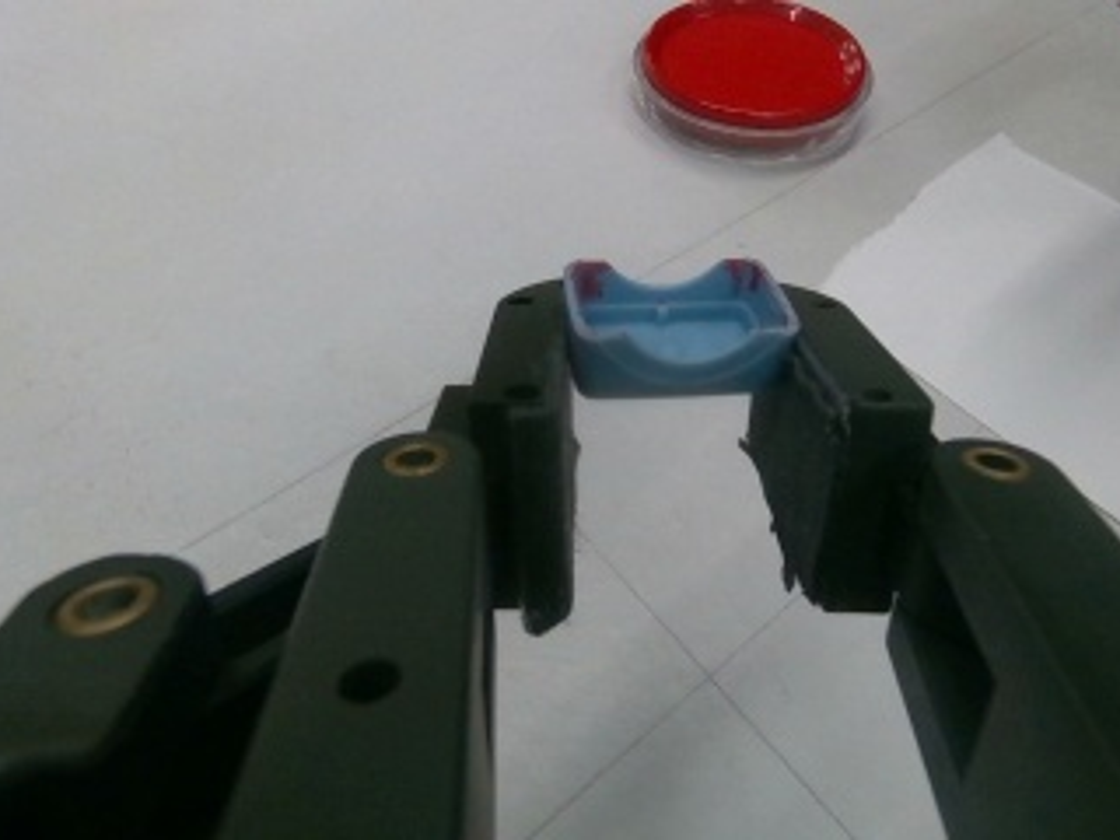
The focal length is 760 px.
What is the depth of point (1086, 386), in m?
0.195
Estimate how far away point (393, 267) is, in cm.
21.3
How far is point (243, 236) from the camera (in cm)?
21.8
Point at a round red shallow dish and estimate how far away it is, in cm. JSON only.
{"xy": [750, 61], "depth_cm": 25.5}
